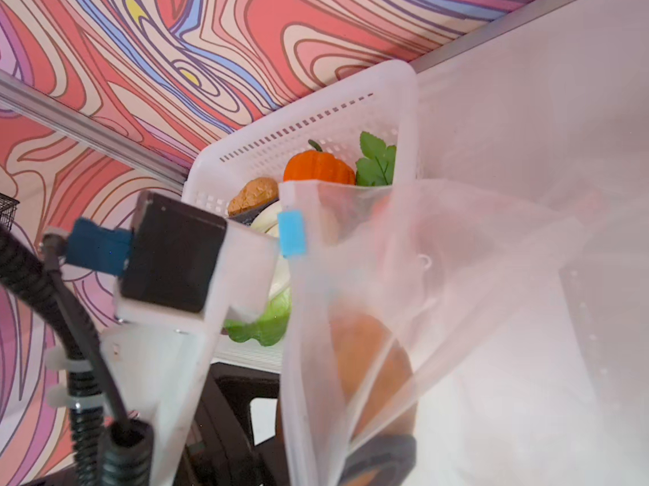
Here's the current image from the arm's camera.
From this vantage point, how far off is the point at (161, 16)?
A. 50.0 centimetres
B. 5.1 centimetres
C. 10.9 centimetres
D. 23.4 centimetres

A

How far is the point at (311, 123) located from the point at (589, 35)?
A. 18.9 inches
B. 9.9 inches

B

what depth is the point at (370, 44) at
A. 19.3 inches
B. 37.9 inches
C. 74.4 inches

A

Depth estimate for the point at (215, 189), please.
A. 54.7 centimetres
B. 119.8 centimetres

A

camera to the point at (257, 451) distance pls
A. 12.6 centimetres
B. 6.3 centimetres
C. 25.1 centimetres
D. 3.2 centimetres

A

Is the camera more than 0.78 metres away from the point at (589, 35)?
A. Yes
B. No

B

